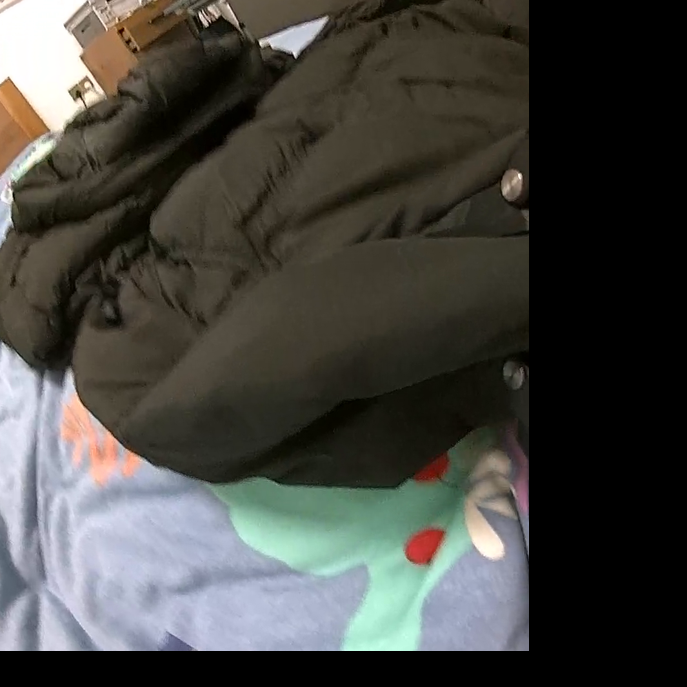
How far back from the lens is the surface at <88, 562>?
Approximately 22.0 cm

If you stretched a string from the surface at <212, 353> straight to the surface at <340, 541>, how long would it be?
Approximately 11.5 cm

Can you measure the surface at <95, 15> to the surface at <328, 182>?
Approximately 220.7 cm

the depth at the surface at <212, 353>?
Approximately 10.8 cm

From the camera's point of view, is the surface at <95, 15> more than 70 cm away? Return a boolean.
True

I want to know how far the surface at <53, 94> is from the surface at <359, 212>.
Approximately 226.2 cm

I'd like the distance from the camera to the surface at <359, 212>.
Approximately 17.7 cm

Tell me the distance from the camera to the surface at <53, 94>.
Approximately 167.7 cm

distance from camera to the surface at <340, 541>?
Approximately 16.0 cm

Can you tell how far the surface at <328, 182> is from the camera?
Approximately 19.8 cm

